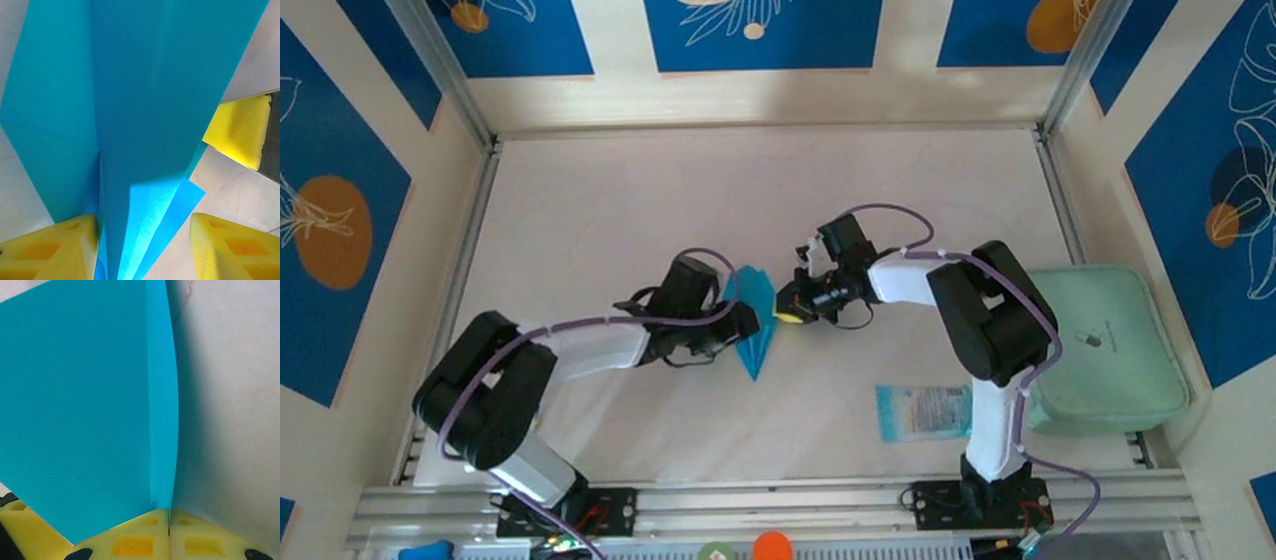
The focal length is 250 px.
gripper to the paper plane seen at (71, 406): go left or go right?
=> left
Distance the end effector must still advance to draw even with the paper plane seen at (71, 406)?
=> about 1.5 cm
In the gripper's own coordinates, how far up or down is the paper plane seen at (71, 406) from its approach axis?
=> up: 4.0 cm
